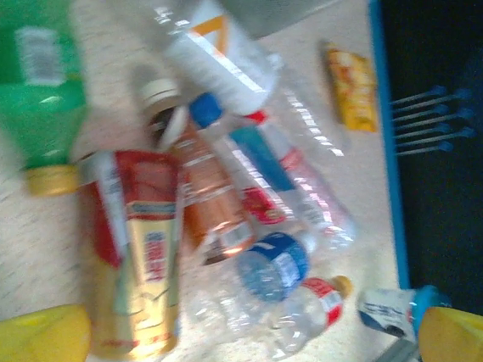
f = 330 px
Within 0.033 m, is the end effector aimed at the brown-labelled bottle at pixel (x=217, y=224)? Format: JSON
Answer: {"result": false}
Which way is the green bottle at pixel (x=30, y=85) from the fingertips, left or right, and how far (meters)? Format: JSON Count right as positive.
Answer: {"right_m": -0.126}
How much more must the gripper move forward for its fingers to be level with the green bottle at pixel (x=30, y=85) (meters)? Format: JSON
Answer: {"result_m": 0.124}
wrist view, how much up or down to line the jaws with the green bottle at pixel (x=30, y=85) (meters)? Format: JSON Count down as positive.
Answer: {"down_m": -0.048}
